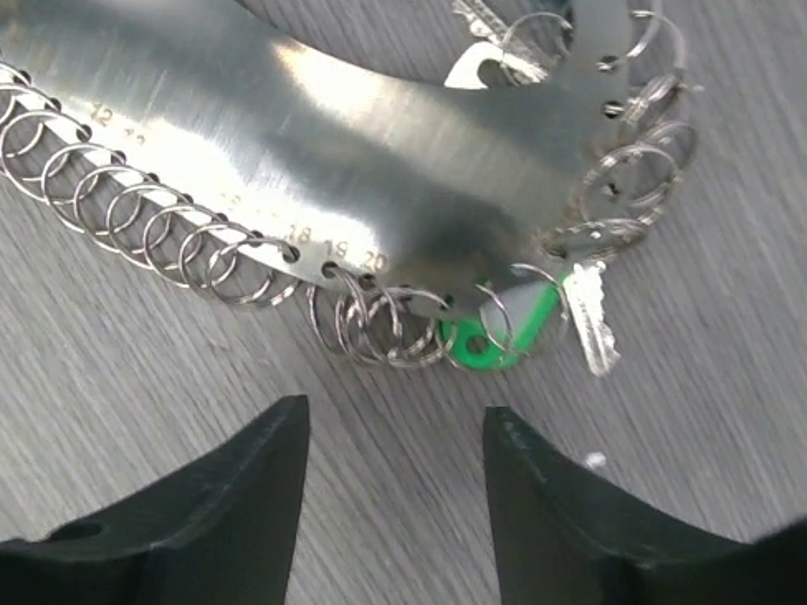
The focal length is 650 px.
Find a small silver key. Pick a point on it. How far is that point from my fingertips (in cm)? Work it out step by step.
Where the fingertips would meet: pixel (392, 418), depth ≈ 14.9 cm
Small silver key: pixel (584, 286), depth ≈ 16.2 cm
Ahead = object depth - fingertip depth = 16.2 - 14.9 = 1.3 cm
Right of the fingertips ≈ 4.8 cm
Down from the fingertips ≈ -3.1 cm
Total distance = sqrt(ahead^2 + right^2 + down^2) = sqrt(1.3^2 + 4.8^2 + (-3.1)^2) = 5.9 cm
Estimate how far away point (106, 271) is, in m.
0.165
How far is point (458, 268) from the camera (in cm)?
16.2
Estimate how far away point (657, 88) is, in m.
0.152
